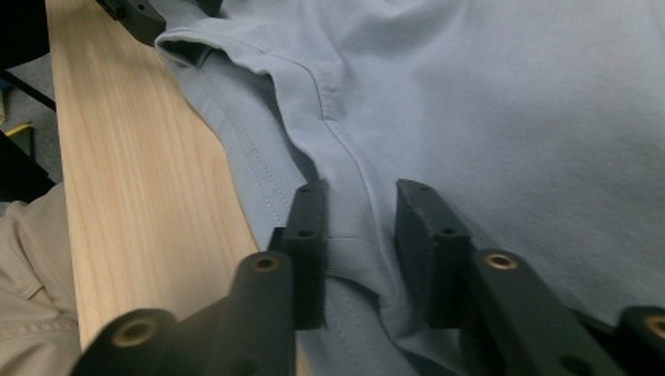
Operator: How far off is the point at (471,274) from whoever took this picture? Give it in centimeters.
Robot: 6.9
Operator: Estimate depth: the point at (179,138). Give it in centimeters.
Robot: 16.4
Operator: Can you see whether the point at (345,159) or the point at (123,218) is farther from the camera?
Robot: point at (123,218)
